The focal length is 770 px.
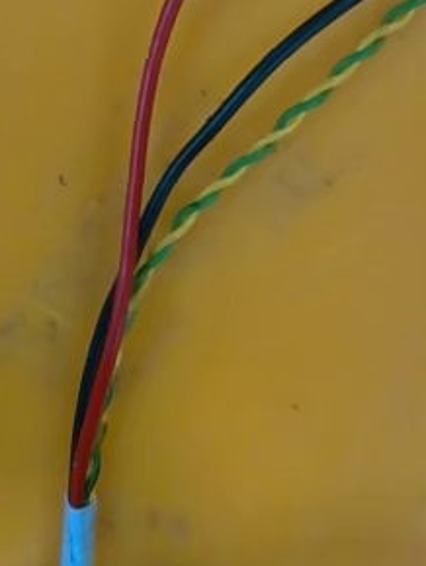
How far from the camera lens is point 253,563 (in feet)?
0.40

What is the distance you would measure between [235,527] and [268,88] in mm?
66

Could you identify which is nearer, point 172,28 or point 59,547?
point 172,28

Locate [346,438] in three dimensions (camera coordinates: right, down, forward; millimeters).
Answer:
(20, 23, 118)

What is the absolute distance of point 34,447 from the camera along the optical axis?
4.39 inches

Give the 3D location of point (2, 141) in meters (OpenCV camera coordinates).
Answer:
(-0.027, -0.018, 0.098)

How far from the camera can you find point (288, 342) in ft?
0.37

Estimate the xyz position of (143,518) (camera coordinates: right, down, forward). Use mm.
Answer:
(-11, 36, 118)

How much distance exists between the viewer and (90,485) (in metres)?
0.11

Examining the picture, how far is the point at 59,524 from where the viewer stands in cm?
11.6

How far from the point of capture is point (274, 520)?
120 mm

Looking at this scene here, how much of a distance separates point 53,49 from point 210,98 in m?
0.02

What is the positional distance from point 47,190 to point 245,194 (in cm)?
2.6

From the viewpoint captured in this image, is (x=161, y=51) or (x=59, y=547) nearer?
(x=161, y=51)

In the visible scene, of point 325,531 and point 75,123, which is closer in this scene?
point 75,123

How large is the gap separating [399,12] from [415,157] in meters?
0.02

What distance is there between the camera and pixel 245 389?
113mm

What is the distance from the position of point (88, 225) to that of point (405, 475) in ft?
0.20

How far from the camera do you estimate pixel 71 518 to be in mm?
112

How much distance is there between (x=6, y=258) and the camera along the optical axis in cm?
10.3

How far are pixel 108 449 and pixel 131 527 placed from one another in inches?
0.56
